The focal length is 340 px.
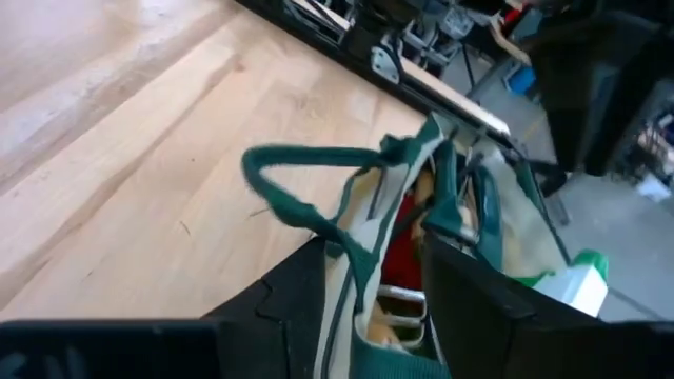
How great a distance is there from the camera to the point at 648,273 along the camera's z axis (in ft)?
8.90

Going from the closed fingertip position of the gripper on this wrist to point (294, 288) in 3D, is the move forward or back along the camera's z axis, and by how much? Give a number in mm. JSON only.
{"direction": "back", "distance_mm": 39}

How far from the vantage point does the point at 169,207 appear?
0.842ft

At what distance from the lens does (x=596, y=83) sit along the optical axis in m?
0.17

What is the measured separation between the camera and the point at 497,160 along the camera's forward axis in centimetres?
22.3

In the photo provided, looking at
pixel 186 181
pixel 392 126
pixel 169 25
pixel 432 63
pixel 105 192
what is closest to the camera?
pixel 105 192

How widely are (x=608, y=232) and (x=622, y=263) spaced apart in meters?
0.33

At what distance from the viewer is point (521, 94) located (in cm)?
369.9

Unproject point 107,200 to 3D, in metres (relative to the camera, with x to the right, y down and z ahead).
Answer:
(-0.162, 0.005, 0.238)

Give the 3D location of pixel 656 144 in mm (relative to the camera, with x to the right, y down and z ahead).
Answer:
(2011, -305, 2139)

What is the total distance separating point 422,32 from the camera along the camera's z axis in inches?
77.32

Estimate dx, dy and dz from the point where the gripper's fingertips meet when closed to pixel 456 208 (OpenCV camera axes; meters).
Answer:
(0.057, -0.009, 0.086)

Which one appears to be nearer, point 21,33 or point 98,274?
point 98,274

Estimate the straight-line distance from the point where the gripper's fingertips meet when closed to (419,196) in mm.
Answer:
97

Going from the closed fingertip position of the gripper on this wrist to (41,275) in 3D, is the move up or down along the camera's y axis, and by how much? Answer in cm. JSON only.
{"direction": "down", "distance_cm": 2.9}

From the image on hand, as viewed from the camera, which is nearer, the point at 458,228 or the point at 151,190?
the point at 458,228

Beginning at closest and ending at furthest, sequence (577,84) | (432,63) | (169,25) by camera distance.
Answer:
1. (577,84)
2. (169,25)
3. (432,63)

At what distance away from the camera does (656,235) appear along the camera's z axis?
131.82 inches

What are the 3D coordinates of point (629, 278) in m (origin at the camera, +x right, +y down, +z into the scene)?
(2.145, 0.631, 2.494)

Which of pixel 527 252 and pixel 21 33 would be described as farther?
pixel 21 33

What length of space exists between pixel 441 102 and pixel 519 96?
3.76 metres

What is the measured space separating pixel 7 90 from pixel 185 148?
0.13 m

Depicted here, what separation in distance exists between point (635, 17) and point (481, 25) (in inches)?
77.70

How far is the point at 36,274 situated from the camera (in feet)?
0.63

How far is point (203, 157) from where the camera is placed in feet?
0.99

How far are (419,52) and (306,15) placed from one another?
1.62 metres

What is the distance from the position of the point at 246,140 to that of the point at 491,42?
2084 millimetres
